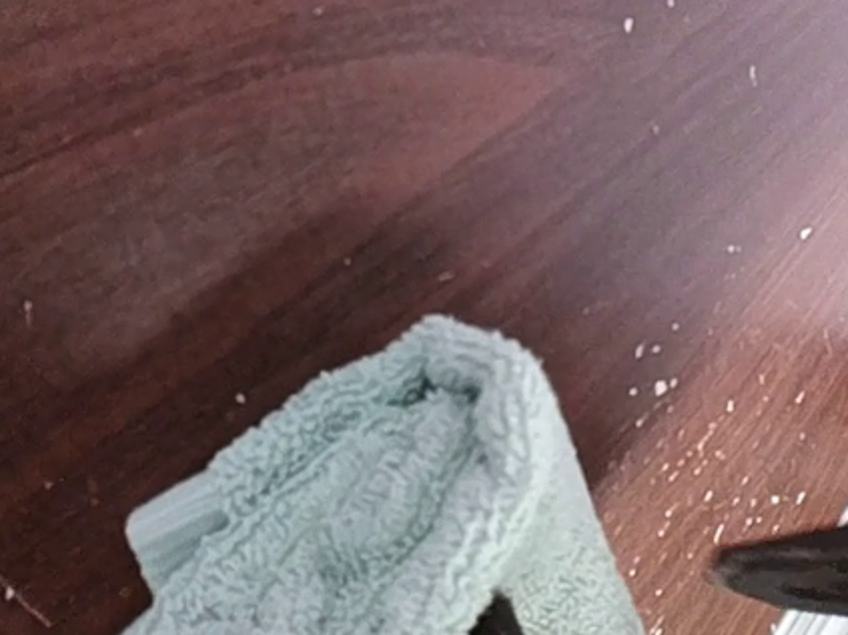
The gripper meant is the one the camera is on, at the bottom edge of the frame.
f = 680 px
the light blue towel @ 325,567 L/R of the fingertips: Left.
